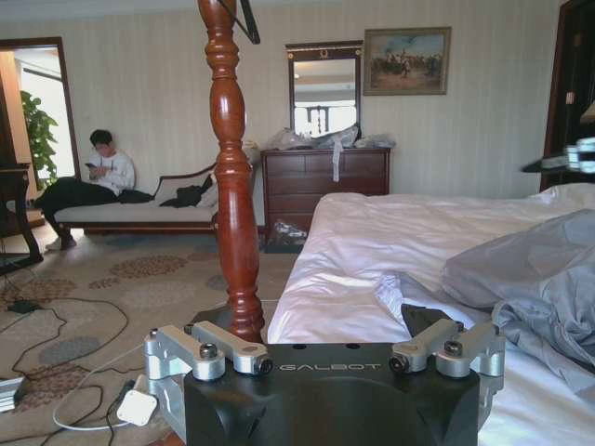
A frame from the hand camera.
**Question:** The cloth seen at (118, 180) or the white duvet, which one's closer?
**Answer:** the white duvet

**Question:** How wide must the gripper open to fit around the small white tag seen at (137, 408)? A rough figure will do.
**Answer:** 4 in

